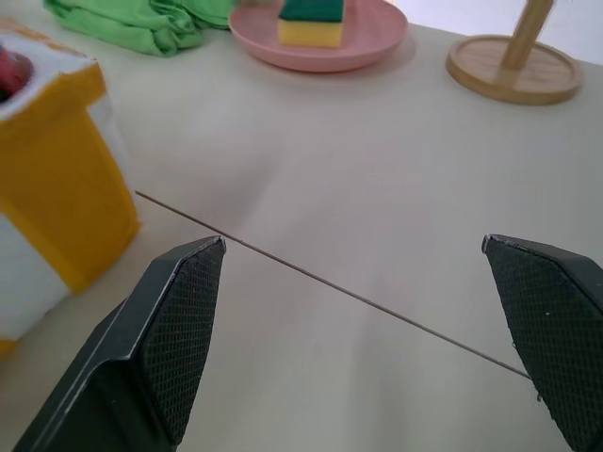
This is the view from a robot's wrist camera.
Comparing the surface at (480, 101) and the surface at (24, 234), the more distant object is the surface at (480, 101).
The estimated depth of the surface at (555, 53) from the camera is 16.0 inches.
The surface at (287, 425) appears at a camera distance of 6.2 inches.
